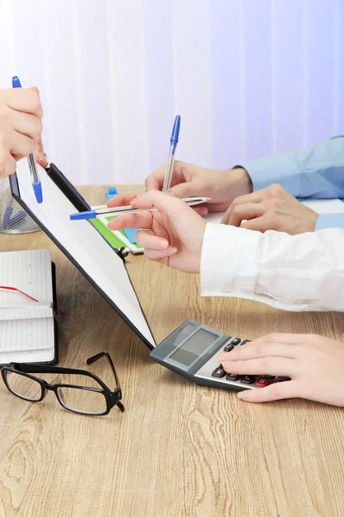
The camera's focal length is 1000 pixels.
Prompt: Next: overall length of the pen in hand at pixel (x=130, y=209).
(a) 25.7 cm
(b) 42.4 cm
(c) 15.6 cm
(d) 9.5 cm
Response: c

Prompt: Teleop here, how wide is the pen in hand at pixel (x=130, y=209) so I can set the jaws? [centimetres]
Response: 0.8 cm

Prompt: How much is the distance from the clipboard at pixel (x=92, y=253) to the calculator at pixel (x=203, y=359)?
(a) 16.7 cm
(b) 24.3 cm
Response: a

